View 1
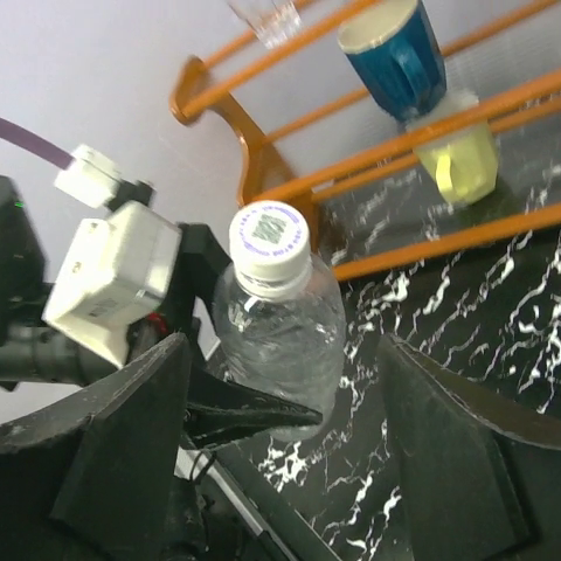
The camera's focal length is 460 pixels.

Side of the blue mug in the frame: right.
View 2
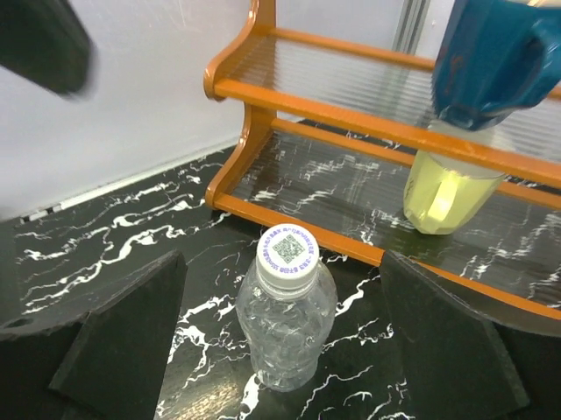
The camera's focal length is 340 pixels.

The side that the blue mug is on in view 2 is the right.
